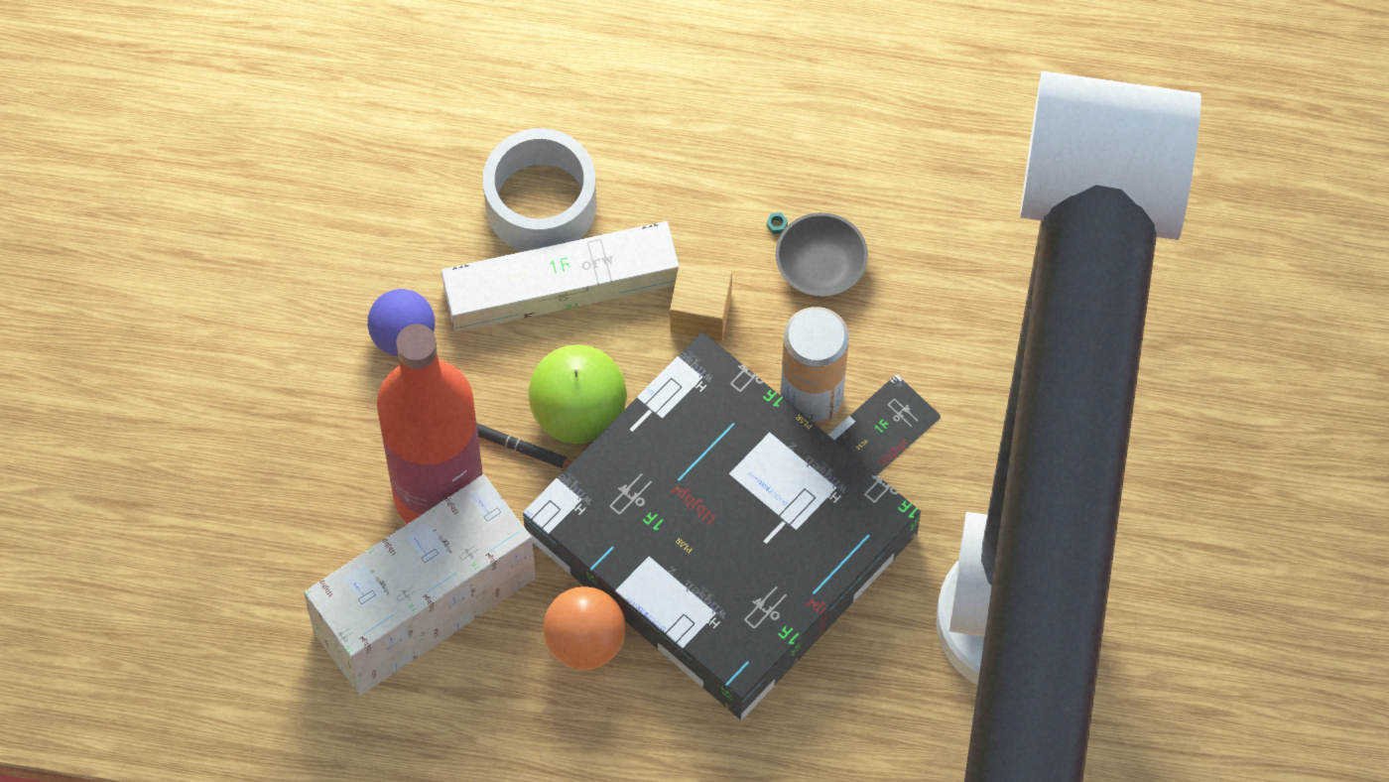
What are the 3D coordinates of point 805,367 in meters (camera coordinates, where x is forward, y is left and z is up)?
(3.167, -0.089, 0.019)

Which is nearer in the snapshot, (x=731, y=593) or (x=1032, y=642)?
(x=1032, y=642)

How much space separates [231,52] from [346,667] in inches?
23.50

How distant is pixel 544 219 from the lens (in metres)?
3.30

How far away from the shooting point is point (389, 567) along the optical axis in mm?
3129

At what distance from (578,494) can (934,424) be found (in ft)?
1.02

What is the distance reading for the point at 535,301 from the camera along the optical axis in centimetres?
329.4

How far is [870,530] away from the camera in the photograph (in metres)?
3.19

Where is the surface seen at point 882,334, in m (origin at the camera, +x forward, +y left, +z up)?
(3.315, -0.159, 0.047)

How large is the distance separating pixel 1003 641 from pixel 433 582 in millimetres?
768

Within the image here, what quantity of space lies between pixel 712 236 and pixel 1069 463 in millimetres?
917

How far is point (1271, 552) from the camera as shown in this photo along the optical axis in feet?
10.62

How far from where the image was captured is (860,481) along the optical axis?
320.3 cm

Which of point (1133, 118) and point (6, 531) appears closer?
point (1133, 118)

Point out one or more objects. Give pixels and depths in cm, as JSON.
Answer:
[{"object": "pen", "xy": [523, 447], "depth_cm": 326.2}, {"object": "can", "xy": [815, 363], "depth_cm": 316.0}]

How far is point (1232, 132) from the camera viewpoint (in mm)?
3393

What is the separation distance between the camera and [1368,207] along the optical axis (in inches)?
132.46
